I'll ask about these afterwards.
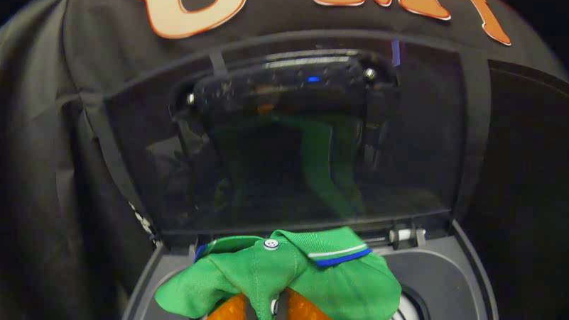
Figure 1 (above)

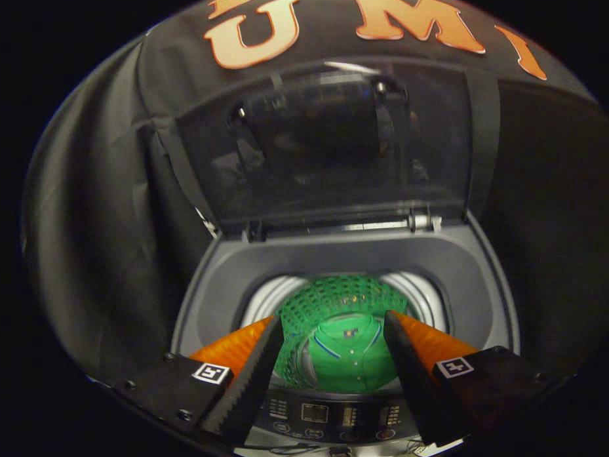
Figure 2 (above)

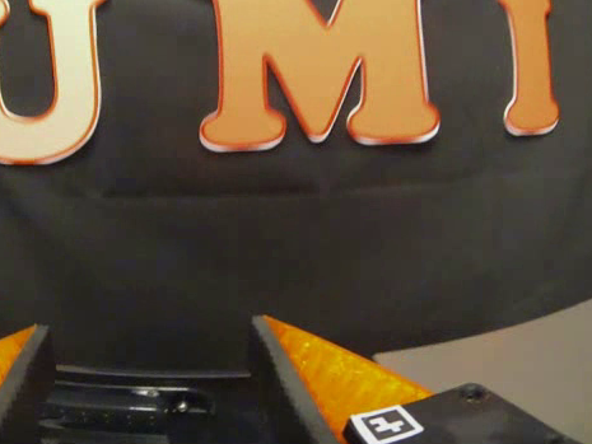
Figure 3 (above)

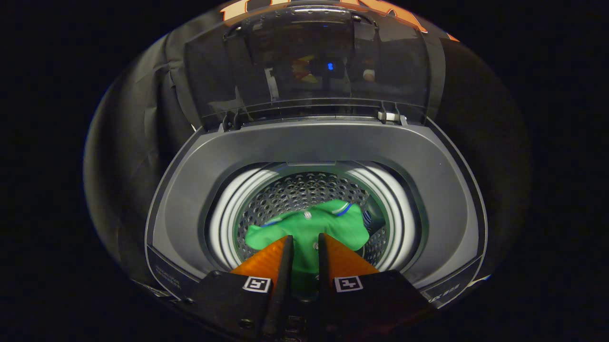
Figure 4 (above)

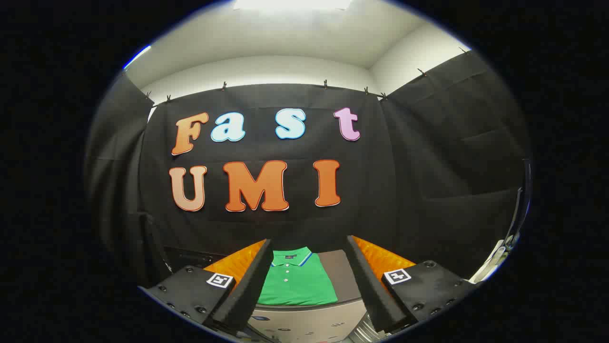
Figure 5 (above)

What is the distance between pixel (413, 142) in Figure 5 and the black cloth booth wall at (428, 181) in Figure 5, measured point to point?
about 339 millimetres

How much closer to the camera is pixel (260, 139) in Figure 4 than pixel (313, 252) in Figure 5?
678 millimetres

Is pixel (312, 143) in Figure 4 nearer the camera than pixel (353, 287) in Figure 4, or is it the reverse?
pixel (353, 287) in Figure 4

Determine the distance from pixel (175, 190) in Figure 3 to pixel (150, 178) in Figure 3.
about 40 millimetres

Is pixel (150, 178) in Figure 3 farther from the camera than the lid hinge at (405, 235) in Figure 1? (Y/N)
Y

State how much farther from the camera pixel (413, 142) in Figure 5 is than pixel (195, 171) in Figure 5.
about 140 millimetres

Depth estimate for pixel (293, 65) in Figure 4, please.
about 147 millimetres

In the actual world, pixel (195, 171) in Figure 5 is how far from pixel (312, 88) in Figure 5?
about 1134 millimetres

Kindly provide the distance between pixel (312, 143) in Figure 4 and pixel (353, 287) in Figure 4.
about 196 millimetres

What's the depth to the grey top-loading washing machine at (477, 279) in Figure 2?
about 174 millimetres

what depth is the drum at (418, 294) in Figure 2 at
about 259 millimetres

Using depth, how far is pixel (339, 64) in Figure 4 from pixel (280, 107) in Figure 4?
about 109 millimetres

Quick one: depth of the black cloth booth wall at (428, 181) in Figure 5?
about 829 millimetres

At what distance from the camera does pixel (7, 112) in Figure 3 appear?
about 496 millimetres

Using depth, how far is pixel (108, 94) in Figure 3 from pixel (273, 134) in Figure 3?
about 243 millimetres

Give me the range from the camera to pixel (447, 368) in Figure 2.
about 54 millimetres

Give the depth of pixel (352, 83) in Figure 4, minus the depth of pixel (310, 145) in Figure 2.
-61 millimetres

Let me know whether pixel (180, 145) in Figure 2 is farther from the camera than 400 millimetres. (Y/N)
N

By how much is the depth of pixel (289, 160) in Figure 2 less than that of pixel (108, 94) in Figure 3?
275 millimetres

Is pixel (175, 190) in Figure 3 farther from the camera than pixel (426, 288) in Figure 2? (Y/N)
Y

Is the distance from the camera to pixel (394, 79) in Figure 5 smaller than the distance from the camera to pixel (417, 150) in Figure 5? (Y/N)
N

